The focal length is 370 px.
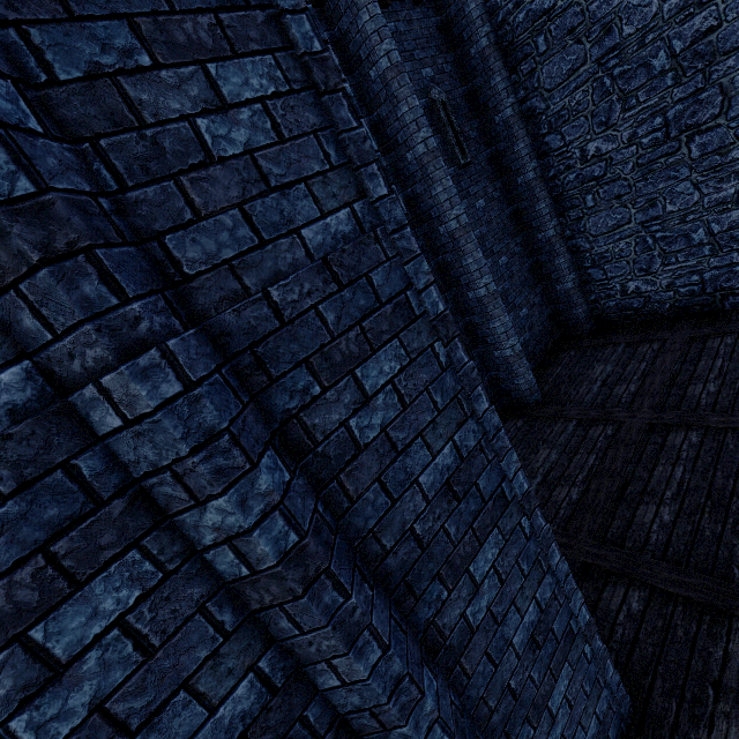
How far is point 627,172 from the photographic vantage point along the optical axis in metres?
8.03

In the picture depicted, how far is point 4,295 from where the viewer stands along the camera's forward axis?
114 cm

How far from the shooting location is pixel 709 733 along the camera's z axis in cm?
323

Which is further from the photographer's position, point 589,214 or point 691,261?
point 589,214

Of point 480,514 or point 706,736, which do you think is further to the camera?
point 706,736

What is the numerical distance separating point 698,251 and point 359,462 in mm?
9834

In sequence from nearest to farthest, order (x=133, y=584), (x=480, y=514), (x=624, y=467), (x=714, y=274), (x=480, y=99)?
(x=133, y=584), (x=480, y=514), (x=624, y=467), (x=714, y=274), (x=480, y=99)

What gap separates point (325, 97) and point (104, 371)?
1.67 m

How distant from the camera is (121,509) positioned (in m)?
1.32

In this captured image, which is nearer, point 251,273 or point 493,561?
point 251,273

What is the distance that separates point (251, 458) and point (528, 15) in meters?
10.6

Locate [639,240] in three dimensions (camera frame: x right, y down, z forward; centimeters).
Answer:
(626, -299, 858)

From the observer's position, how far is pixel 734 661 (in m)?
3.52

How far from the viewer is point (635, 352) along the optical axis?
845cm

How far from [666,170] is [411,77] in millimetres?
5619

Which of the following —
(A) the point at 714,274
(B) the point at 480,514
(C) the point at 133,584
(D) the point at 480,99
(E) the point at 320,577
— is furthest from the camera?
(D) the point at 480,99

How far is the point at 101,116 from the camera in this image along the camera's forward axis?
53.1 inches

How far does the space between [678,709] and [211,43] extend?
19.9 ft

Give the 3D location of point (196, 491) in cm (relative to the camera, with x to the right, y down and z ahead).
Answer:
(-63, 44, 134)

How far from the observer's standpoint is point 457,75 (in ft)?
28.6

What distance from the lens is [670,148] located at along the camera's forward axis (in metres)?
7.37

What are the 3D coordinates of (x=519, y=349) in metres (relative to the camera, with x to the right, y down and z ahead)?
(3.32, -0.45, 8.21)

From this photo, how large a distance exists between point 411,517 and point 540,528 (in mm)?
1344
